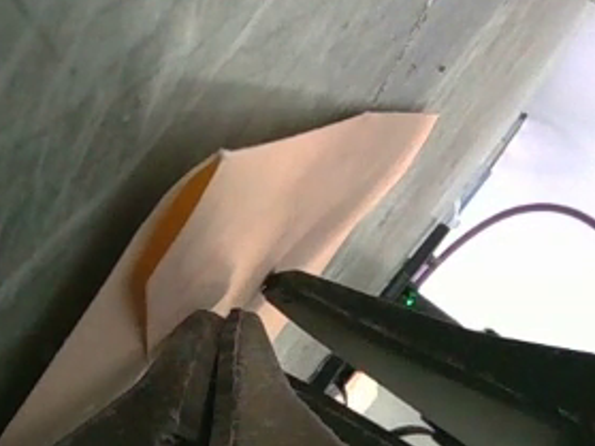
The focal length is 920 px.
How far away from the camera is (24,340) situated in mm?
89

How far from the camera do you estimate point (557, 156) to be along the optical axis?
2.911 feet

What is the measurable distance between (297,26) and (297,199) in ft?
0.17

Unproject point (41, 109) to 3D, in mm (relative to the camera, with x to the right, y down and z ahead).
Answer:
(-18, -8, 62)

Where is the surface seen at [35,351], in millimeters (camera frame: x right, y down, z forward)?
(-27, 13, 93)

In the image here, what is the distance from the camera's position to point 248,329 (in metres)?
0.13

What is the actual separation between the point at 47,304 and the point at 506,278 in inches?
36.58

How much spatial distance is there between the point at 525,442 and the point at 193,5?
123mm

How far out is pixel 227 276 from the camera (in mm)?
140

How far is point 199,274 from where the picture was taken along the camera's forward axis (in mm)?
122

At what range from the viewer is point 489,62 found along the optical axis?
0.971 ft

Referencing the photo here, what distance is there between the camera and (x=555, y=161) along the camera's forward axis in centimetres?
89.1

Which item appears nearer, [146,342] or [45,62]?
[45,62]

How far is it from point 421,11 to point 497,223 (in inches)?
31.89

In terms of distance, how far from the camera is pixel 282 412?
0.323 ft

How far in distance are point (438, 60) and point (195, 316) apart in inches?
3.78

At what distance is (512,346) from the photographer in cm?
16.3

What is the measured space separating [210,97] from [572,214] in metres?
0.86

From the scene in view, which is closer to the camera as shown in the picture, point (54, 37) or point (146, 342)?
point (54, 37)

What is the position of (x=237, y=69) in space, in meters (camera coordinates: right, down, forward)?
(-0.006, -0.015, 0.092)
